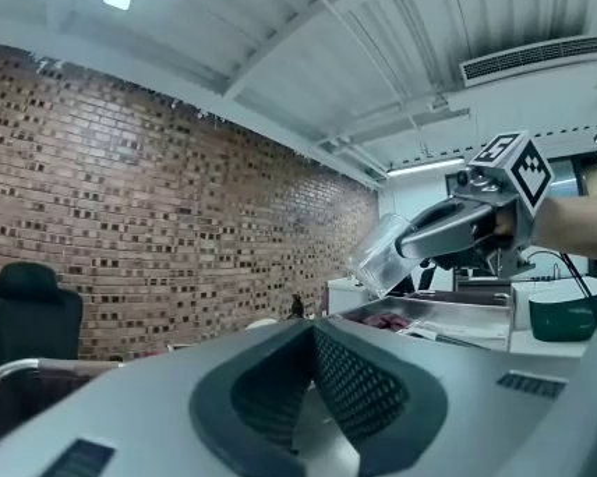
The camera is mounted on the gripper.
Question: Please determine whether the point at (398, 25) is closer to the camera than the point at (161, 110).
(1) Yes
(2) No
Answer: (1)

Question: Please determine whether the point at (423, 71) is closer to the camera than the point at (402, 112).
(1) Yes
(2) No
Answer: (1)

Question: Find the depth of the point at (437, 64).
(1) 643 centimetres
(2) 429 centimetres
(3) 191 centimetres
(4) 287 centimetres
Answer: (3)

Question: Compute the norm of the vector from the point at (402, 112) to the point at (398, 25).
(1) 140 centimetres
(2) 217 centimetres
Answer: (1)

Question: How far away does the point at (338, 78) sit from the point where this was shot?
(1) 249 centimetres
(2) 139 centimetres
Answer: (1)

